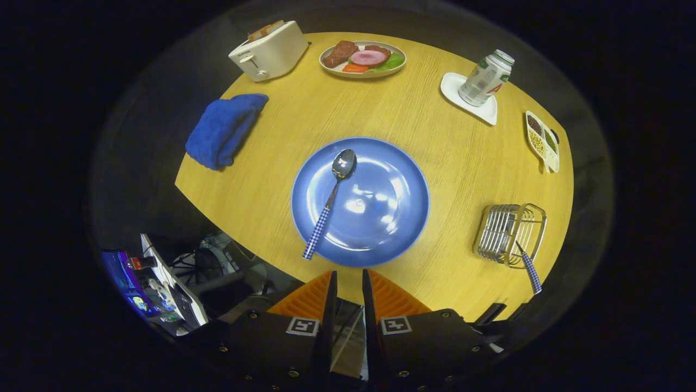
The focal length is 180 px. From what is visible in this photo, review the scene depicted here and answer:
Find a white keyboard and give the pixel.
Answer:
[186,306]

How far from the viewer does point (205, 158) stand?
0.262 meters

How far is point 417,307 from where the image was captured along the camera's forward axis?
0.081 metres

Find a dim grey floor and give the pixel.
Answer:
[146, 125]

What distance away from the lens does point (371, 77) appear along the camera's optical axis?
0.277m

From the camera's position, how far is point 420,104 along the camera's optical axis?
0.903ft

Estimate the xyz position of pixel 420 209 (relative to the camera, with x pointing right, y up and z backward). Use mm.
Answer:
(100, -11, -247)

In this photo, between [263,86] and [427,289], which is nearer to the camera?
[427,289]

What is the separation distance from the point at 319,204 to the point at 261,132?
0.229 metres

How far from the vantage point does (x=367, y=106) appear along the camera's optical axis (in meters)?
0.288

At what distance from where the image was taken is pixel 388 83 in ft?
0.943

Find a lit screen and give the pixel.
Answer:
[125,283]

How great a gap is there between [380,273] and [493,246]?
19.3 centimetres

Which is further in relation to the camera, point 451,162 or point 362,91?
point 362,91

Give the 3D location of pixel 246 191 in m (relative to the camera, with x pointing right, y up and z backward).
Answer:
(-0.207, 0.027, -0.306)

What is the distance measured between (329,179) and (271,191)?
0.372 feet

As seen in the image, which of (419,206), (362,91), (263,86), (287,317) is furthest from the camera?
(263,86)

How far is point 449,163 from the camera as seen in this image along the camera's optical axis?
26.1 cm

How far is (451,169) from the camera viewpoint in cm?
26.0

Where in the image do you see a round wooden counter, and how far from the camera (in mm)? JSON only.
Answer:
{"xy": [435, 147], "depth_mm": 266}
